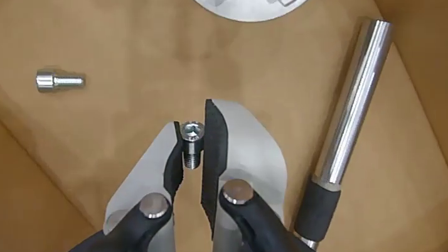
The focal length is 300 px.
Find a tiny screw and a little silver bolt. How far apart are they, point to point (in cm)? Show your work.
Tiny screw: pixel (192, 144), depth: about 11.8 cm
Little silver bolt: pixel (58, 82), depth: about 15.7 cm
Gap across the image: about 7.7 cm
Depth gap = 15.7 - 11.8 = 3.9 cm
Distance = sqrt(gap across the image^2 + depth gap^2) = sqrt(7.7^2 + 3.9^2) = 8.6 cm
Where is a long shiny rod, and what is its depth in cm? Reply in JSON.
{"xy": [352, 104], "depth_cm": 15.8}
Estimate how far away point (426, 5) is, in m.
0.127
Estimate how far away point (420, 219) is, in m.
0.190
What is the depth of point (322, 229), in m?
0.175
